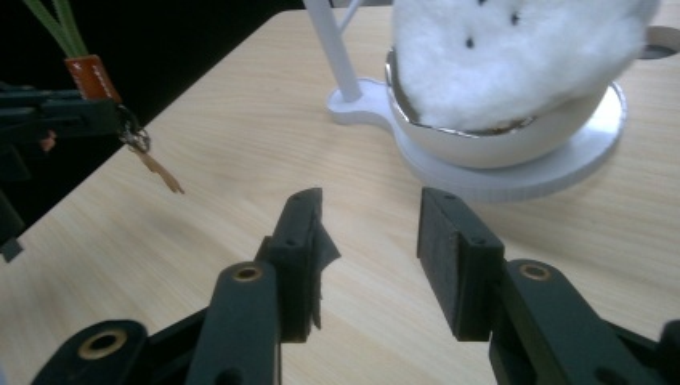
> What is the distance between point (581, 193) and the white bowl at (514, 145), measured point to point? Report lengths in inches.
It's about 2.9 in.
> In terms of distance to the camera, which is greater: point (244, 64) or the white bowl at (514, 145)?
Point (244, 64) is more distant.
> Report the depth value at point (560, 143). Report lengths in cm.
The camera is 20.7 cm from point (560, 143).
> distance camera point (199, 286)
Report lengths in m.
About 0.292 m.
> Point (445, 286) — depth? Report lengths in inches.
Estimated at 3.3 in.
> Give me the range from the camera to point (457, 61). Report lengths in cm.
Roughly 20.5 cm.
